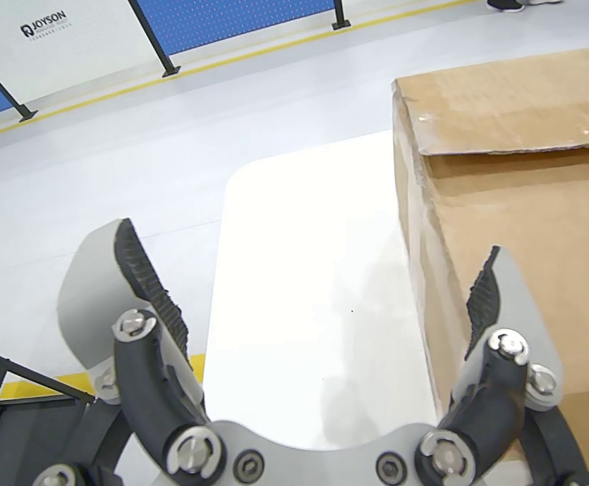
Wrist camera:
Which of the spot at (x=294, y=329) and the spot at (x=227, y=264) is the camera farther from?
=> The spot at (x=227, y=264) is more distant.
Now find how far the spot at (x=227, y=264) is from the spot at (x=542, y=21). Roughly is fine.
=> Approximately 2651 mm.
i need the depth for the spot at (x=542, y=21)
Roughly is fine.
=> Roughly 1903 mm from the viewpoint.
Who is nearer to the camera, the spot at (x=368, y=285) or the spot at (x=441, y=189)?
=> The spot at (x=441, y=189).
